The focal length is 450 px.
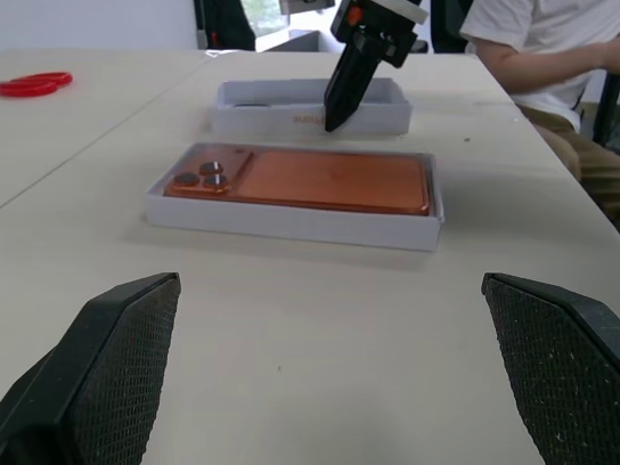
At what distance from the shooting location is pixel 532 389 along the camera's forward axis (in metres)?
0.084

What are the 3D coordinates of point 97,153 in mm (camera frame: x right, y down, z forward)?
(-179, -67, 372)

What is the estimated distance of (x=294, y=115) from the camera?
405 millimetres

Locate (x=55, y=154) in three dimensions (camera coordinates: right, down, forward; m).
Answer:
(-0.214, -0.066, 0.368)

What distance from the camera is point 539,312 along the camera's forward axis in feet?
0.267

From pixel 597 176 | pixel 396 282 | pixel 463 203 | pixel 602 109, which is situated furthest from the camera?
pixel 602 109

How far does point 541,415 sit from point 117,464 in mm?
73

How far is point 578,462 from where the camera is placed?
7.0 centimetres

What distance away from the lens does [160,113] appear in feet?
1.517

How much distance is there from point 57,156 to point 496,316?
1.224 ft

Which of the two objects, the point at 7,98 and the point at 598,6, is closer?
the point at 7,98

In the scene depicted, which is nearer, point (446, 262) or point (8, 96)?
point (446, 262)

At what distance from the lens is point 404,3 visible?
32.2cm

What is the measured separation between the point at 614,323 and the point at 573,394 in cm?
1.3

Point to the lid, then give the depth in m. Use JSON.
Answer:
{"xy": [382, 116], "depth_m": 0.412}

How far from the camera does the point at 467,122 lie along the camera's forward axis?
442 mm

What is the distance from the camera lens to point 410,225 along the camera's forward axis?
248 mm
